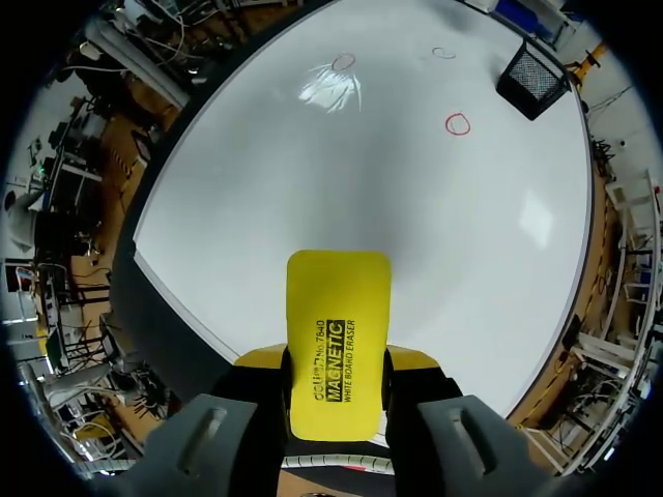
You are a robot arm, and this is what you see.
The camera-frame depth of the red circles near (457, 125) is 0.184m.
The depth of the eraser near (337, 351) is 0.089m.
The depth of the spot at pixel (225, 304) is 0.203m.
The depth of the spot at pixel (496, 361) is 0.170m.
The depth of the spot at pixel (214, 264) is 0.206m.
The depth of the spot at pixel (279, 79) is 0.209m.
